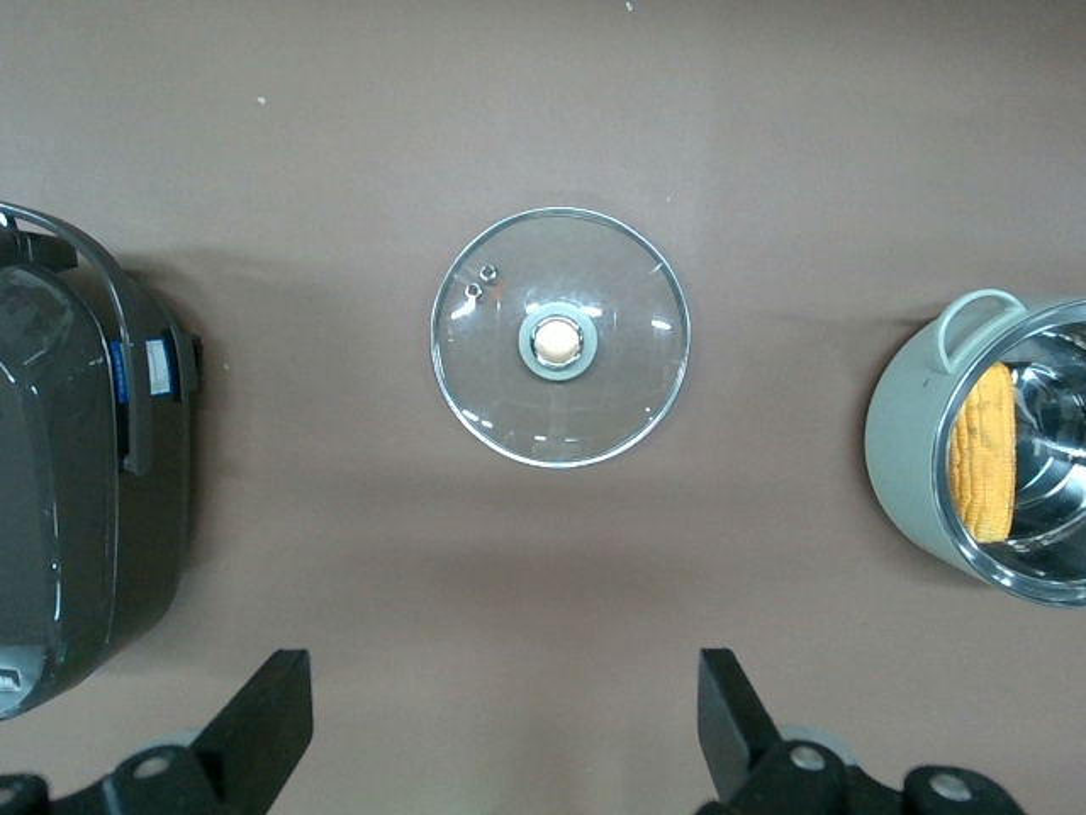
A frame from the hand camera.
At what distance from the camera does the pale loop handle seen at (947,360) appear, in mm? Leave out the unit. 499
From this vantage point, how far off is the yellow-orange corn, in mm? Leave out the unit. 548
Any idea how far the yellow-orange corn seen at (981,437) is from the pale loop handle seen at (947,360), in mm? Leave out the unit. 97
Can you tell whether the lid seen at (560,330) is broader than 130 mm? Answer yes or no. yes
